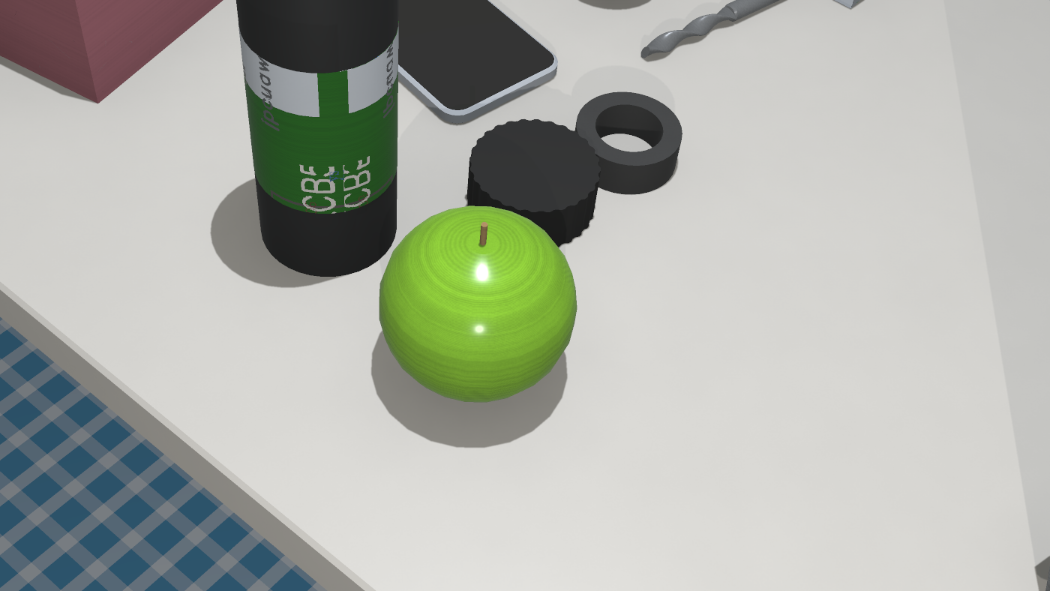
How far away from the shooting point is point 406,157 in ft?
2.056

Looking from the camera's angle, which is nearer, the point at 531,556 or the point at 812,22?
the point at 531,556

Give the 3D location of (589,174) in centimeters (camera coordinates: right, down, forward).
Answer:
(2.9, -5.4, 59.4)

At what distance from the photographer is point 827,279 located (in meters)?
0.599

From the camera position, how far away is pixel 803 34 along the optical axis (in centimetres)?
70.9

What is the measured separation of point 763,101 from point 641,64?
0.213 feet

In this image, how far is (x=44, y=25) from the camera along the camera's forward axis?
0.612m

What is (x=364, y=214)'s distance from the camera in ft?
1.822

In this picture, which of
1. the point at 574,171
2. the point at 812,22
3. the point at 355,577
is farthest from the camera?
the point at 812,22

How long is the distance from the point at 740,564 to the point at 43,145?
0.364 meters

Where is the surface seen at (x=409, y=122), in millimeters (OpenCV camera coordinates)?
(-56, -83, 642)

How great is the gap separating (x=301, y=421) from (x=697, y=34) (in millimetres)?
304

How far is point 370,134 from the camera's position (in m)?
0.523

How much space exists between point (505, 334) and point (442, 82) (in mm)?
200

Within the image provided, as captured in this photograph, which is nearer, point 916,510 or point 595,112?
point 916,510

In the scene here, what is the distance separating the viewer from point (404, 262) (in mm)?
505

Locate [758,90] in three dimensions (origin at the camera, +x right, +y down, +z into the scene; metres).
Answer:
(0.118, -0.104, 0.677)

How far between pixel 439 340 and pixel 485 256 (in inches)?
1.40

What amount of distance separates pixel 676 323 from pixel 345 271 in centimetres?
14.5

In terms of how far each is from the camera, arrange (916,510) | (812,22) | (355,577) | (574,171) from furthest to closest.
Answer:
1. (812,22)
2. (574,171)
3. (916,510)
4. (355,577)

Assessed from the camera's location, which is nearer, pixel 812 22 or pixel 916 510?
pixel 916 510

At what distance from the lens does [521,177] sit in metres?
0.590

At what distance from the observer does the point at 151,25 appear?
643 mm
